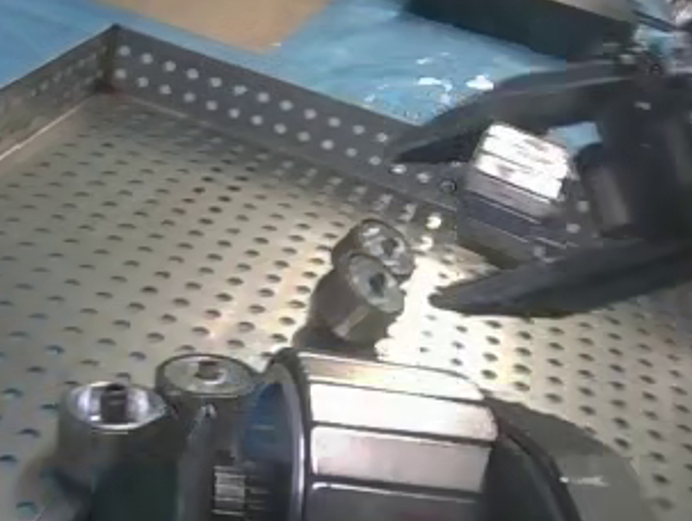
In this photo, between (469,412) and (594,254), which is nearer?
(469,412)

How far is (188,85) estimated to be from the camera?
0.53 m

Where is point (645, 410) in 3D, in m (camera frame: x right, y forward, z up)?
(0.127, 0.396, -0.065)

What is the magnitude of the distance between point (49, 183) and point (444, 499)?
36.8cm

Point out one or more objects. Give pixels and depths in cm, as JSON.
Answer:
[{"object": "roller", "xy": [373, 519], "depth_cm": 8.3}]

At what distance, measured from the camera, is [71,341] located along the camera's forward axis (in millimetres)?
325

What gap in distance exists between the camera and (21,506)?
25.1 cm

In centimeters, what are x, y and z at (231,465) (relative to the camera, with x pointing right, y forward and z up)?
(-1.2, 9.3, -2.2)

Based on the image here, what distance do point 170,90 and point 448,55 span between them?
30.3 centimetres

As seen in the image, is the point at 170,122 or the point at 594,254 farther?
the point at 170,122

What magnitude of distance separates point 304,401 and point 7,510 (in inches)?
7.56

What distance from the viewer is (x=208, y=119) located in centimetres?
52.7

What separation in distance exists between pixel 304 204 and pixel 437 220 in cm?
7.5

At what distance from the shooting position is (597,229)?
10.84 inches

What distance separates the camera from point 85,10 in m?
0.64

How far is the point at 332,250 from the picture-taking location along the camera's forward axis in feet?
1.35

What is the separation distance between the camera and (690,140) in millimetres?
256

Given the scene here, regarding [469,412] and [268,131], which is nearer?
[469,412]
